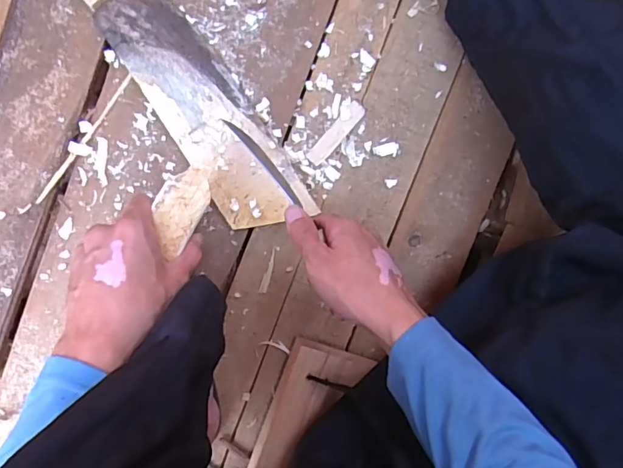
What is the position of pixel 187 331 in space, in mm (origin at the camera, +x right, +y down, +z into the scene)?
(-79, 62, 305)

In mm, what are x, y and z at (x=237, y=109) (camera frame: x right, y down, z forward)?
(-76, -127, 485)

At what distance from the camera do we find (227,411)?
21.41 inches

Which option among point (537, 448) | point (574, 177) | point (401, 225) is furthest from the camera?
point (401, 225)

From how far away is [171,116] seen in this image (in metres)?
0.478

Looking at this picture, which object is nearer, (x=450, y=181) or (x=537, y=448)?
(x=537, y=448)

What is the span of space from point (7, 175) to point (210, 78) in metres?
0.229

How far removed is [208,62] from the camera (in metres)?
0.482

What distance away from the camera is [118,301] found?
0.343 metres

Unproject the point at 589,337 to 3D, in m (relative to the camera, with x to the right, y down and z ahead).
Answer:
(0.188, 0.070, 0.323)

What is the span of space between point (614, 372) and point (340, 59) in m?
0.384

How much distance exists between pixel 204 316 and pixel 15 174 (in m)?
0.295

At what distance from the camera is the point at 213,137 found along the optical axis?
0.483 m

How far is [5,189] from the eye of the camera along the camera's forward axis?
19.12 inches

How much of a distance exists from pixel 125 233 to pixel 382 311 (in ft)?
0.669

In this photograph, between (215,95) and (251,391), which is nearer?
(215,95)

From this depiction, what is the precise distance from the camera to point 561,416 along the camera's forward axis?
0.327 m

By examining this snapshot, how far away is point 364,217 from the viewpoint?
53.3cm

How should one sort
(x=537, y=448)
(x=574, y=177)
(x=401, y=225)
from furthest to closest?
(x=401, y=225) > (x=574, y=177) > (x=537, y=448)

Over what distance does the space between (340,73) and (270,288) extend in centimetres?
24.8

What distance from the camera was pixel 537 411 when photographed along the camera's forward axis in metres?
0.340

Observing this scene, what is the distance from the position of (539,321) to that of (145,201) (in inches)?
12.88

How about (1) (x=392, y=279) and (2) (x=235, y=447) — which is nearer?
(1) (x=392, y=279)
